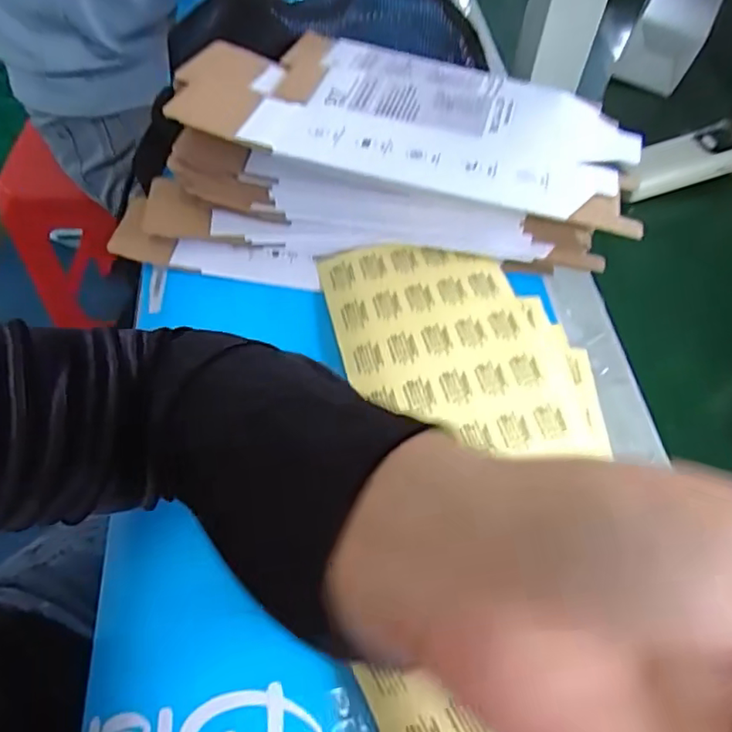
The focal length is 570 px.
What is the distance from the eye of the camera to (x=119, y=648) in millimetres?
287

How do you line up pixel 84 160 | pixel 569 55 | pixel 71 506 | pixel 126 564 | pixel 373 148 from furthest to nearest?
pixel 84 160, pixel 569 55, pixel 373 148, pixel 126 564, pixel 71 506

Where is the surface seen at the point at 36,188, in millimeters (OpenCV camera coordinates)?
(-543, -294, 947)

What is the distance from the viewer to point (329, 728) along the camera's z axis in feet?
0.884

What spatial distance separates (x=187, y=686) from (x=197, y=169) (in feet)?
1.028

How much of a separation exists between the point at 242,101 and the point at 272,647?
324 mm

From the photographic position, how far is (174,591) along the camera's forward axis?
29.6 cm

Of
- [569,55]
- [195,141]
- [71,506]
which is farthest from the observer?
[569,55]

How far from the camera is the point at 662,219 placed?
1.692ft

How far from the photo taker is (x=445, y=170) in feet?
1.121

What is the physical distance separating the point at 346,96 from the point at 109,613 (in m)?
0.337

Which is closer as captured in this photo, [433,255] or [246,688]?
[246,688]

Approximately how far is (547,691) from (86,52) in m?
0.833

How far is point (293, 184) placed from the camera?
390 mm

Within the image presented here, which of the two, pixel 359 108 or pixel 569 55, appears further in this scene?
pixel 569 55

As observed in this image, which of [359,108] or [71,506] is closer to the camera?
[71,506]

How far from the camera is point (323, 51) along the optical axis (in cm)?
42.5

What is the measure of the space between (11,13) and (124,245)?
0.449 m

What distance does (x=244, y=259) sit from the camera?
427 millimetres

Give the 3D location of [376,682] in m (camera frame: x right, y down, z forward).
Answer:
(0.005, 0.149, 0.270)

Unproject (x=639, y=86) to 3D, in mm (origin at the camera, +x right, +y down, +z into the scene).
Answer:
(285, -291, 598)

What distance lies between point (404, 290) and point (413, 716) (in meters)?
0.252

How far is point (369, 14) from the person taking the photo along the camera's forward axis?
1.635ft
